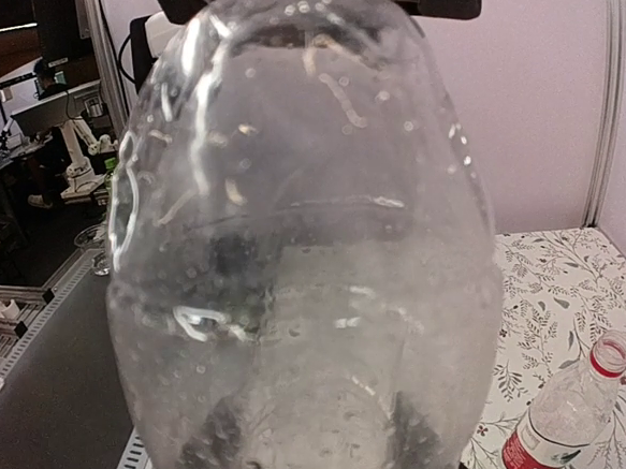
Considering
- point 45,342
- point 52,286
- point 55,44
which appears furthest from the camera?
point 52,286

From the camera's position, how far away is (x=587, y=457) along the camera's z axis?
284 millimetres

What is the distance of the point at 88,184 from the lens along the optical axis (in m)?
1.152

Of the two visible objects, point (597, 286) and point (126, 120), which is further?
point (126, 120)

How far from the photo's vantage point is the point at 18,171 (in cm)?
281.7

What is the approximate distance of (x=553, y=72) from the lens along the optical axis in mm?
553

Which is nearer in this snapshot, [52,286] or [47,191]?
[52,286]

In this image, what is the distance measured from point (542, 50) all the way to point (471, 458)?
2.225 ft

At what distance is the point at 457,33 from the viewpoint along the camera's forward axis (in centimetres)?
54.3

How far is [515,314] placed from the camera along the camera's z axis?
50.2 cm

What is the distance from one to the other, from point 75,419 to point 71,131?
1.058 m

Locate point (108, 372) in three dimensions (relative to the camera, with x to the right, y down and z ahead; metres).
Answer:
(-0.323, 0.222, 0.492)

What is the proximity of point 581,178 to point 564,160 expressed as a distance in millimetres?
72

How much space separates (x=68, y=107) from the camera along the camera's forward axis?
2.562 feet

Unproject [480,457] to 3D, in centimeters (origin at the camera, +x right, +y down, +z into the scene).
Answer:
(18.7, 25.1, 32.8)

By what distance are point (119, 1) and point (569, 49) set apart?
2.918 ft

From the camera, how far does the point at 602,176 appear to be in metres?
0.627

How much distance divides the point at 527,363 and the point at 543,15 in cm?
60.0

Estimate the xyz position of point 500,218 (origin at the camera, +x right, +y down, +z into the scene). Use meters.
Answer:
(0.407, -0.033, 0.723)

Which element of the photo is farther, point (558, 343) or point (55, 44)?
point (55, 44)

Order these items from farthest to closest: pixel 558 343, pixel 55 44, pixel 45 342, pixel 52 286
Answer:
pixel 52 286 → pixel 55 44 → pixel 45 342 → pixel 558 343

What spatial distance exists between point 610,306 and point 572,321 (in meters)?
0.093

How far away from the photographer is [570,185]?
0.667 m
